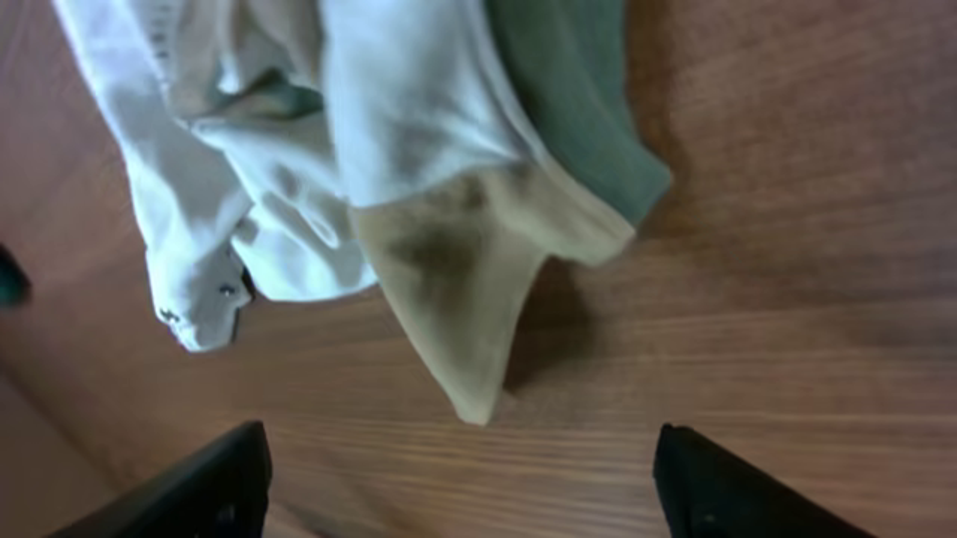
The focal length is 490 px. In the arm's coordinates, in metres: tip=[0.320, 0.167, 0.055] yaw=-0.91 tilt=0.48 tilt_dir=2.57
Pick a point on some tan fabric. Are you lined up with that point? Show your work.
Tan fabric: pixel (459, 241)
Where the gripper would land: (575, 272)
Offset right in the image ~ -0.021 m
Offset up in the image ~ 0.022 m
Image right, in the arm's axes = (cos(yaw), sin(yaw)) = (cos(-0.91), sin(-0.91)) = (0.614, -0.790)
Image up, in the arm's axes = (-sin(yaw), cos(yaw)) = (0.790, 0.614)
Move = offset right * image right + offset up * image up = -0.021 * (0.614, -0.790) + 0.022 * (0.790, 0.614) = (0.004, 0.030) m
Target = tip + move = (0.320, 0.167) + (0.004, 0.030) = (0.324, 0.197) m
Length of the move = sqrt(0.004**2 + 0.030**2) = 0.030 m
Lined up (within 0.02 m)? 0.030 >= 0.02, so no
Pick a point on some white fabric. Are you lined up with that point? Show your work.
White fabric: pixel (250, 171)
Where the gripper would land: (575, 272)
Offset right in the image ~ -0.092 m
Offset up in the image ~ 0.026 m
Image right, in the arm's axes = (cos(yaw), sin(yaw)) = (cos(-0.91), sin(-0.91)) = (0.614, -0.790)
Image up, in the arm's axes = (-sin(yaw), cos(yaw)) = (0.790, 0.614)
Move = offset right * image right + offset up * image up = -0.092 * (0.614, -0.790) + 0.026 * (0.790, 0.614) = (-0.036, 0.089) m
Target = tip + move = (0.320, 0.167) + (-0.036, 0.089) = (0.284, 0.256) m
Length of the move = sqrt((-0.036)**2 + 0.089**2) = 0.096 m
Lined up (within 0.02 m)? 0.096 >= 0.02, so no
